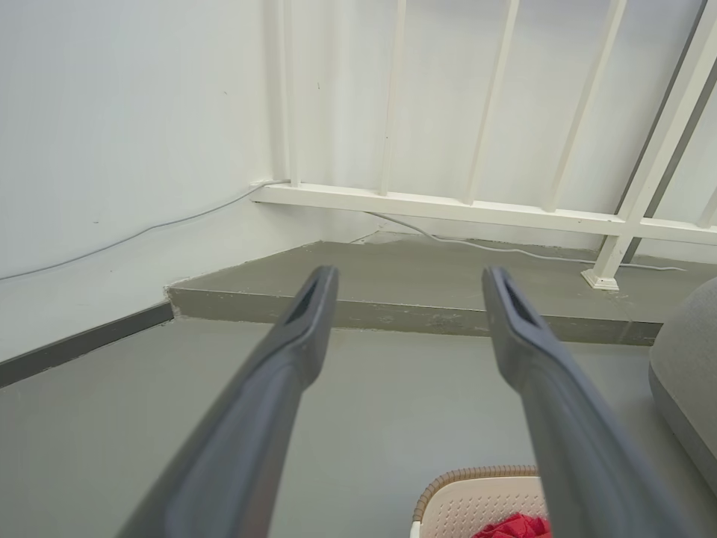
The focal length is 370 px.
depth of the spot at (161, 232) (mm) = 702
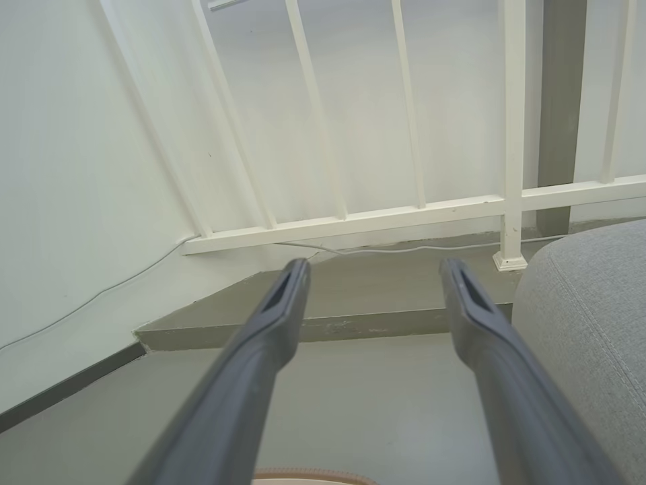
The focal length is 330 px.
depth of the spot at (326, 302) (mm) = 829
